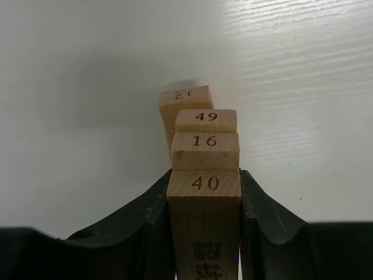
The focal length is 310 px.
Query: how far is the hand from the tower @ (205,139) at the finger tips
No need to be exact.
Result: 3 cm.
